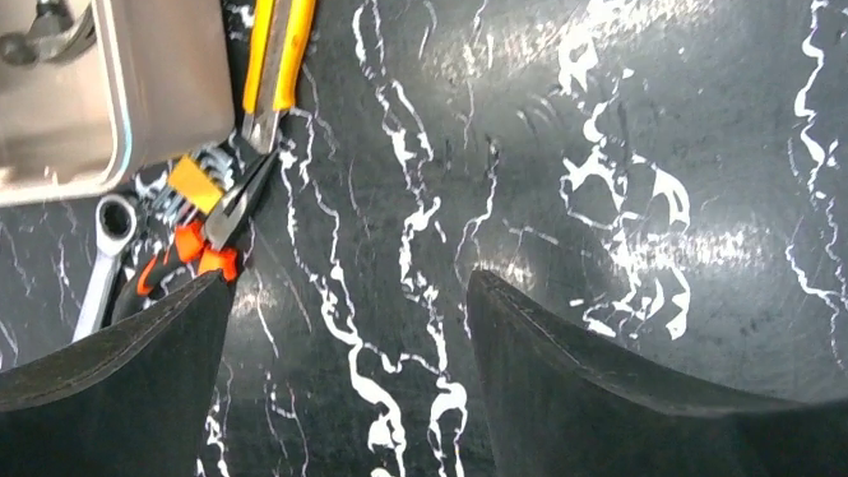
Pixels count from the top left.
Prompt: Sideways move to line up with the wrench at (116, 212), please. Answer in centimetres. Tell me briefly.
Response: Maybe 14.1 centimeters to the left.

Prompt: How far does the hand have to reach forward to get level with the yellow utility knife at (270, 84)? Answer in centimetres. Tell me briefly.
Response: I'd say 15.5 centimeters.

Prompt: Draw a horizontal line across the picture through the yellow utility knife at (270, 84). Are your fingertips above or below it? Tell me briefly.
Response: The fingertips appear below the yellow utility knife at (270, 84) in the picture.

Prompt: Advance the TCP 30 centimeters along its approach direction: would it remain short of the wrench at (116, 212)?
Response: No.

